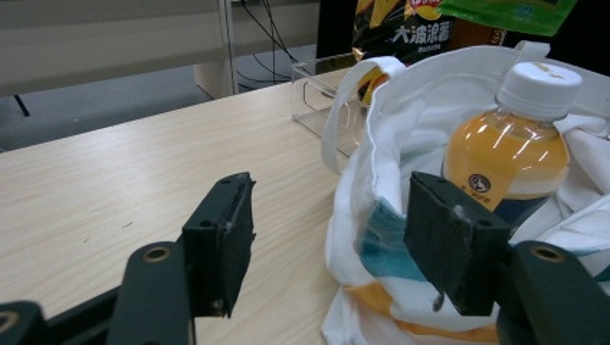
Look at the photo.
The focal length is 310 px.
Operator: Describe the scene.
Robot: A black two-fingered gripper reaches over a light wood-grain table, with one finger on each side of a white fabric bag's edge. The bag has teal and orange patches and holds a bottle with an orange drink and a white cap. Behind it are a clear plastic container and some snack packages, with a grey floor and dark cables in the background.
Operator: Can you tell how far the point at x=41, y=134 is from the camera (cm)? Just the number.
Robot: 155.6
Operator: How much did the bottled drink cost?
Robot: Can't tell from the photo.
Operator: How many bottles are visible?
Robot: There is one bottle.
